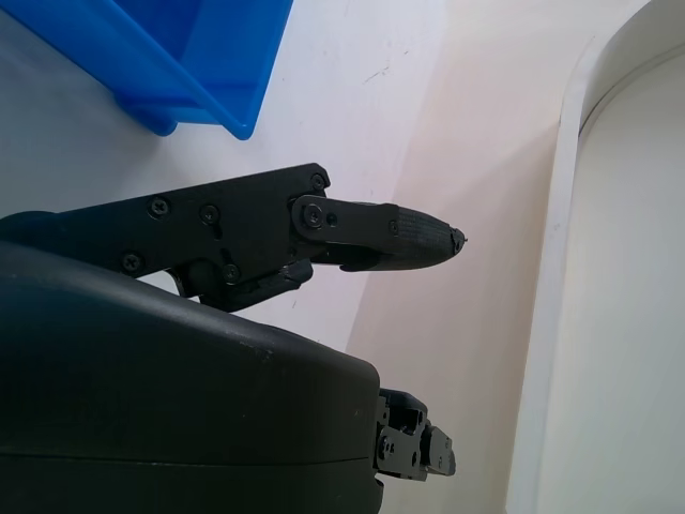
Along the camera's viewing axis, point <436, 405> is 0.739 meters out.
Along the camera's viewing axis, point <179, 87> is 0.217 meters out.
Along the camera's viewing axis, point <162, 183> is 0.281 meters out.
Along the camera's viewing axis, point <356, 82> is 0.509 meters out.
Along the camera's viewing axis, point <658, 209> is 0.735 meters out.
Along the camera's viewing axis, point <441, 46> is 0.781 meters out.
